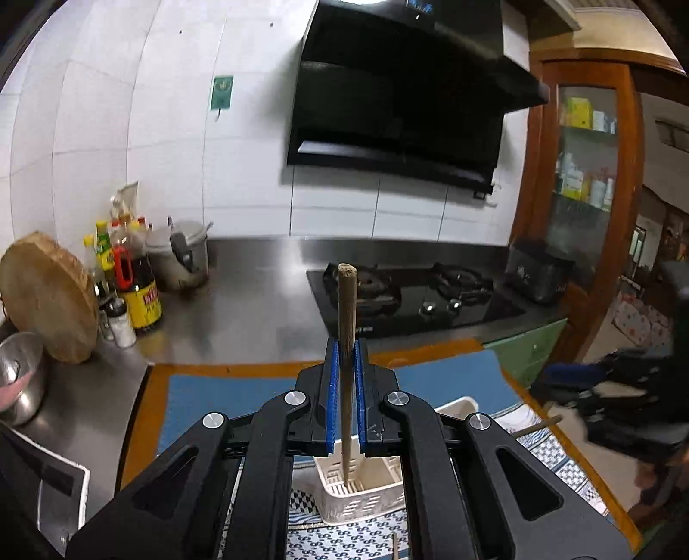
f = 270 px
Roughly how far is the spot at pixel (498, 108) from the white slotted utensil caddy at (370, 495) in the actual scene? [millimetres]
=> About 1298 millimetres apart.
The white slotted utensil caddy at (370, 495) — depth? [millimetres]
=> It's about 179 millimetres away.
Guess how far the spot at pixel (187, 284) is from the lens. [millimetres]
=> Close to 707 millimetres.
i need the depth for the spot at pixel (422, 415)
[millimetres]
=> 69 millimetres or so.
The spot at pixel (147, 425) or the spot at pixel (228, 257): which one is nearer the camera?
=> The spot at pixel (147, 425), it seems.
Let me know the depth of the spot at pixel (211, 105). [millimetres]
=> 676 millimetres or so.
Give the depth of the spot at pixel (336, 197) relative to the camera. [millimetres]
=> That's 952 millimetres.
